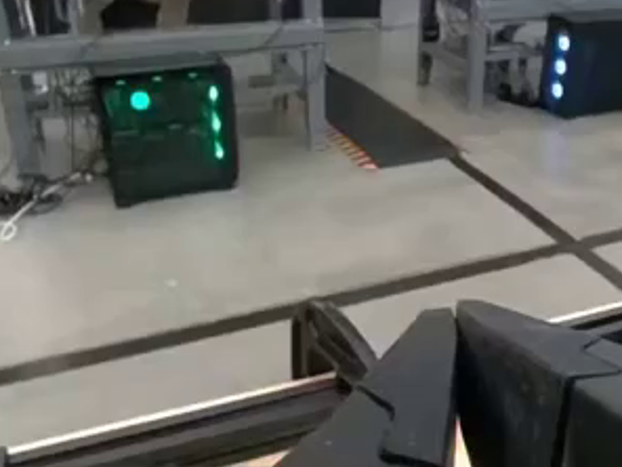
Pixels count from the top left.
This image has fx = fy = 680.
What's the depth of pixel (438, 316) in this frame? Answer in a sentence.
Answer: From the viewpoint of this photo, pixel (438, 316) is 0.1 m away.
What's the depth of pixel (581, 72) in this frame? Answer in a sentence.
Answer: From the viewpoint of this photo, pixel (581, 72) is 2.8 m away.
What's the depth of pixel (22, 274) in this frame? Answer in a sentence.
Answer: From the viewpoint of this photo, pixel (22, 274) is 2.2 m away.
What's the depth of pixel (429, 270) in this frame? Answer in a sentence.
Answer: From the viewpoint of this photo, pixel (429, 270) is 2.0 m away.
What's the depth of pixel (223, 7) in this frame? Answer in a sentence.
Answer: From the viewpoint of this photo, pixel (223, 7) is 2.6 m away.
What's the depth of pixel (278, 24) in this frame? Answer in a sentence.
Answer: From the viewpoint of this photo, pixel (278, 24) is 2.5 m away.
